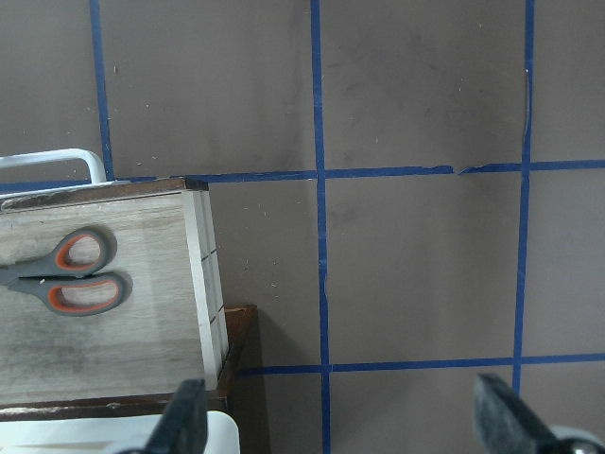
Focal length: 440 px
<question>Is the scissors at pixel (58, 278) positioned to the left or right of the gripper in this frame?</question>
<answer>left</answer>
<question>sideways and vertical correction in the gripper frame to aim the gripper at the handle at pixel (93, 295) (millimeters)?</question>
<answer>left by 206 millimeters / down by 28 millimeters</answer>
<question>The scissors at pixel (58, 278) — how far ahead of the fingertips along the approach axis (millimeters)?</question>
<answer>around 231 millimeters</answer>
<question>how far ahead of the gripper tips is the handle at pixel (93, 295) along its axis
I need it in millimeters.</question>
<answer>around 235 millimeters</answer>
